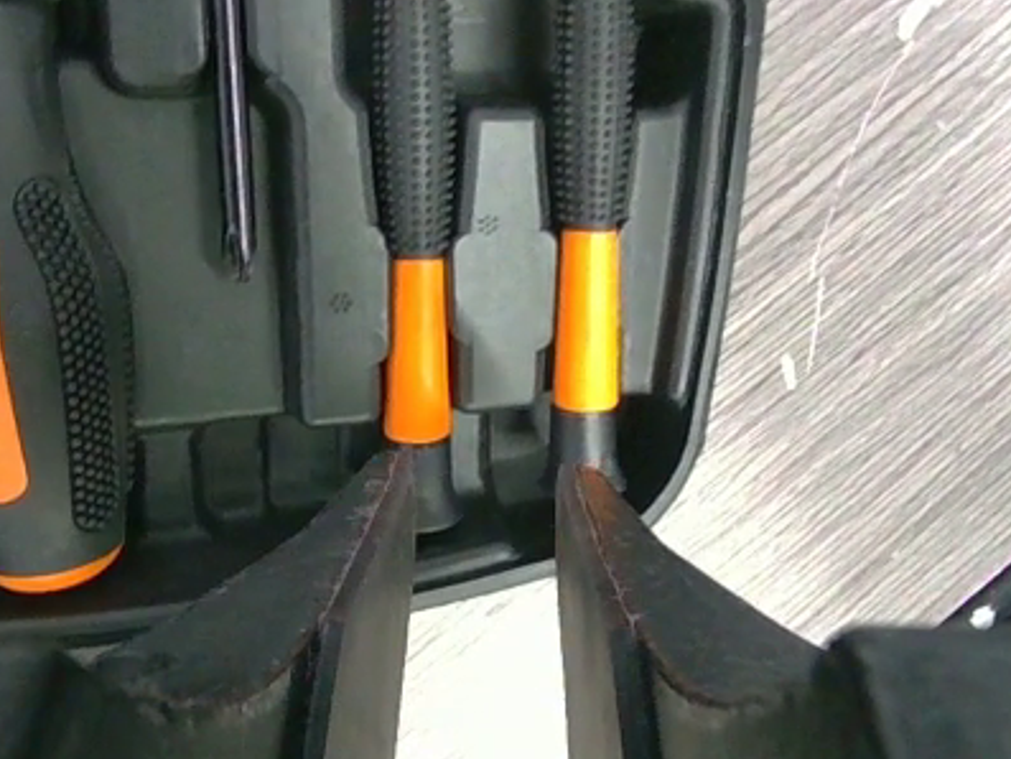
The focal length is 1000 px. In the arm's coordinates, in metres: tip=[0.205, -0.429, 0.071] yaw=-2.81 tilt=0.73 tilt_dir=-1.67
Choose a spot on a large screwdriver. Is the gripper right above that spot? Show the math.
Large screwdriver: at (592, 118)
Spot straight below the gripper: (433, 434)
Offset right in the picture ≈ 0.025 m
Offset up in the picture ≈ 0.053 m
Picture right, in the arm's axes = (cos(yaw), sin(yaw)) = (cos(-2.81), sin(-2.81)) = (-0.946, -0.326)
Picture up, in the arm's axes = (-sin(yaw), cos(yaw)) = (0.326, -0.946)
Move = offset right × picture right + offset up × picture up = 0.025 × (-0.946, -0.326) + 0.053 × (0.326, -0.946) = (-0.006, -0.058) m
New position = tip + move = (0.205, -0.429) + (-0.006, -0.058) = (0.199, -0.487) m
Length of the move = √((-0.006)² + (-0.058)²) = 0.058 m
Lined up (within 0.02 m)? 0.058 ≥ 0.02, so no
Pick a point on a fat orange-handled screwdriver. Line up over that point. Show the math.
Fat orange-handled screwdriver: at (411, 131)
Spot straight below the gripper: (433, 434)
Offset right in the picture ≈ -0.005 m
Offset up in the picture ≈ 0.050 m
Picture right, in the arm's axes = (cos(yaw), sin(yaw)) = (cos(-2.81), sin(-2.81)) = (-0.946, -0.326)
Picture up, in the arm's axes = (-sin(yaw), cos(yaw)) = (0.326, -0.946)
Move = offset right × picture right + offset up × picture up = -0.005 × (-0.946, -0.326) + 0.050 × (0.326, -0.946) = (0.021, -0.046) m
New position = tip + move = (0.205, -0.429) + (0.021, -0.046) = (0.226, -0.475) m
Length of the move = √(0.021² + (-0.046)²) = 0.051 m
Lined up before moving (within 0.02 m)? 0.051 ≥ 0.02, so no
